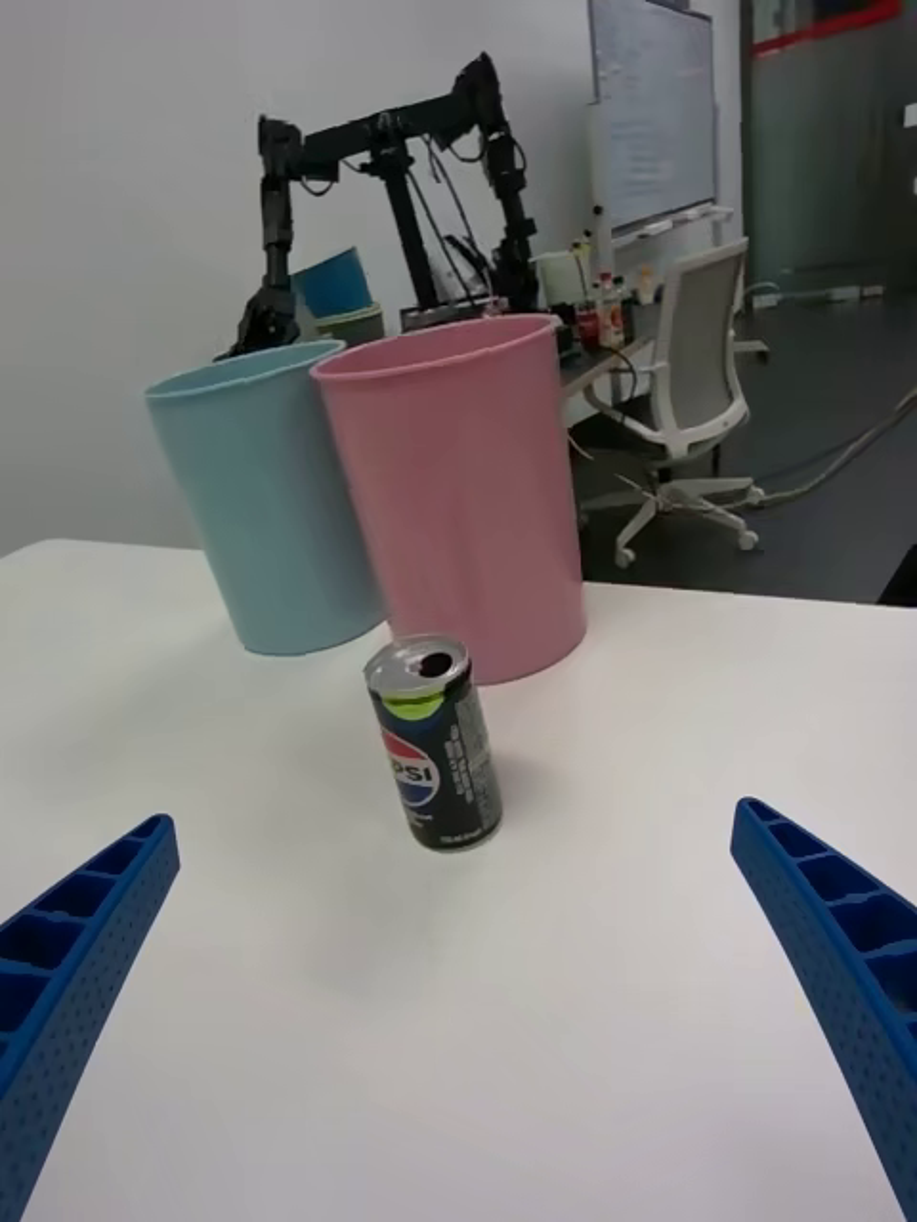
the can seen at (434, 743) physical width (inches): 1.9
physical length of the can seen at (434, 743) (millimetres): 113
